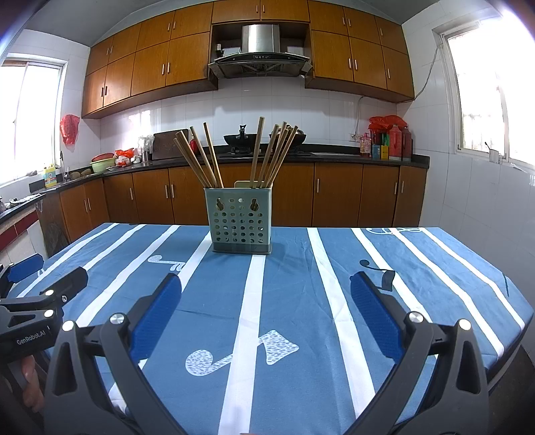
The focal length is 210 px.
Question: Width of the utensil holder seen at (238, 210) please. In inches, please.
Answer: Best guess: 5.1 inches.

